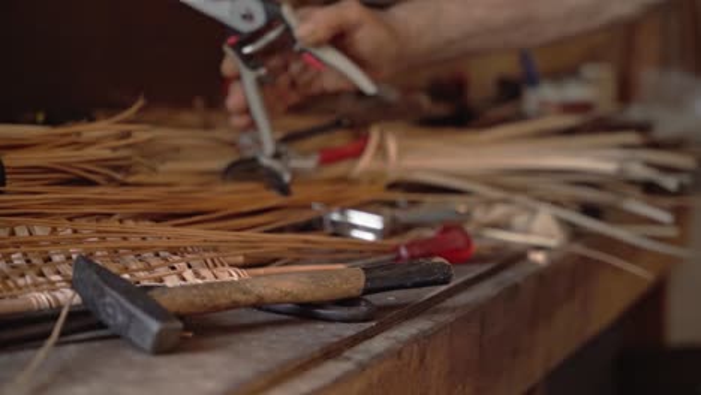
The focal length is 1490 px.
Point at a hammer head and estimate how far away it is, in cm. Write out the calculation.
Position in the image: (126, 308)
Edges: (74, 268), (175, 344)
Size in the image = sqrt((175 - 74)^2 + (344 - 268)^2) = 126 px
Physical size: about 9.0 cm
Distance = focal length * physical size / size in the image = 1490 * 9.0 / 126 = 106.4 cm
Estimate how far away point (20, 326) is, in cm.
107.5
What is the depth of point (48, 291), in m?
1.133
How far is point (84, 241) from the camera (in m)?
1.227
